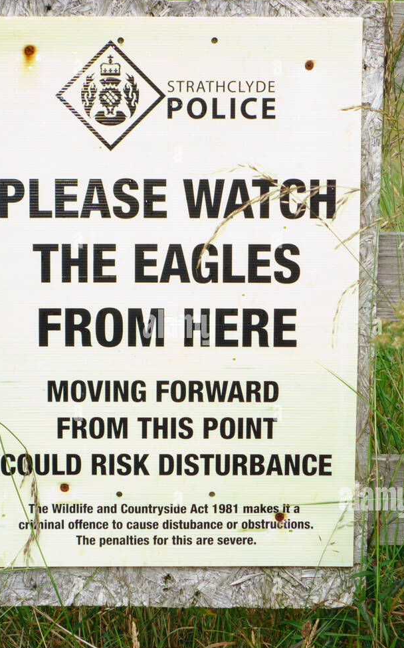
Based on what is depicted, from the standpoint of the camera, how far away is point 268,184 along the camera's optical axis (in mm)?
2227

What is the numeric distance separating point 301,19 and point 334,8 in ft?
0.34

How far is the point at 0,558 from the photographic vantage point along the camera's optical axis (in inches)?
87.8

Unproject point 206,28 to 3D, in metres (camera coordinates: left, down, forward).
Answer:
(-0.01, -0.82, 2.21)

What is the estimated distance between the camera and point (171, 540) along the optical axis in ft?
7.36

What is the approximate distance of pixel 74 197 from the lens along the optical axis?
2200mm

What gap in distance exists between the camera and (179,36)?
220 centimetres

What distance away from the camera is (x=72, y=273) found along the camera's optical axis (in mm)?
2204

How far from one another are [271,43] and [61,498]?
1409 mm

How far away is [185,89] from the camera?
2.21m

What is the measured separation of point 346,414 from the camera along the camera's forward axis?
7.46ft

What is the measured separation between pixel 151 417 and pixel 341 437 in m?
0.55

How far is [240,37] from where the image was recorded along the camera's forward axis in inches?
87.1

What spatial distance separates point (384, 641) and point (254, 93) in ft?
5.14

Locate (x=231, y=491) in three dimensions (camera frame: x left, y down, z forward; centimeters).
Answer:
(-9, 48, 225)

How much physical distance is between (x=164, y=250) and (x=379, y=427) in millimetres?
863

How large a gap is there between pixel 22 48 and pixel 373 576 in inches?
70.6

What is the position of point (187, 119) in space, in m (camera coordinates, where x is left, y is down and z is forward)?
(0.04, -0.57, 2.21)
